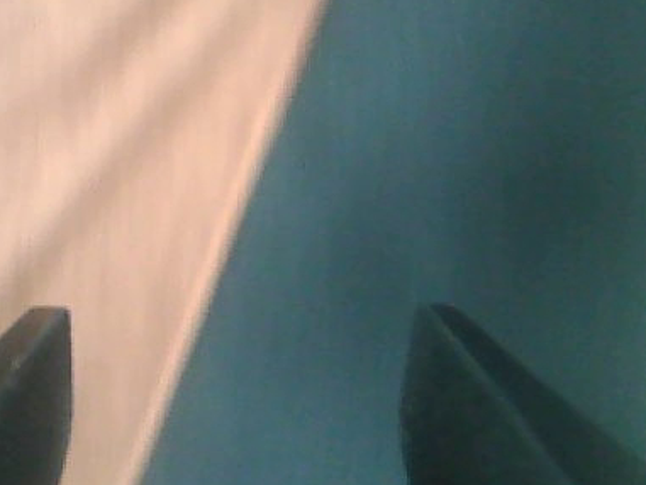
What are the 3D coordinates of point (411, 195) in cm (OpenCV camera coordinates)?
(3.2, -1.7, 31.2)

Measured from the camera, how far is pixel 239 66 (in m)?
0.30

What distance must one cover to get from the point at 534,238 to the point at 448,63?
70mm

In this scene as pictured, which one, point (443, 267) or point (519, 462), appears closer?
point (519, 462)

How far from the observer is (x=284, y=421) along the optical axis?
312 mm

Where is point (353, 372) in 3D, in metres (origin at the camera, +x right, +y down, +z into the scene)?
(0.010, 0.046, 0.313)

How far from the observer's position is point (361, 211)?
0.31 m

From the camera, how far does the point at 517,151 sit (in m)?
0.31

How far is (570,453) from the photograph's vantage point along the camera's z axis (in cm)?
8.6

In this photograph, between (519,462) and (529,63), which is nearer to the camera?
(519,462)

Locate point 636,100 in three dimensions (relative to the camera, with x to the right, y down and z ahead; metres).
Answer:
(0.112, -0.052, 0.316)

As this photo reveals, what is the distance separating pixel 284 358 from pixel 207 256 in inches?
1.79

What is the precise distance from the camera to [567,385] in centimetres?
31.7

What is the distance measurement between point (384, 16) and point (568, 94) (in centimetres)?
7.2

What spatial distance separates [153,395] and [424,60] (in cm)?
15.6

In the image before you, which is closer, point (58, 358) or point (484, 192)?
point (58, 358)

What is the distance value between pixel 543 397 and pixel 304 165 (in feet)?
0.72

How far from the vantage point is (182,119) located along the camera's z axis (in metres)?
0.30

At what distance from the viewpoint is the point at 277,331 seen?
310 mm

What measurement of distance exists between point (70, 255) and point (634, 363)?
8.00 inches

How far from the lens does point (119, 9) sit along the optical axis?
0.30m
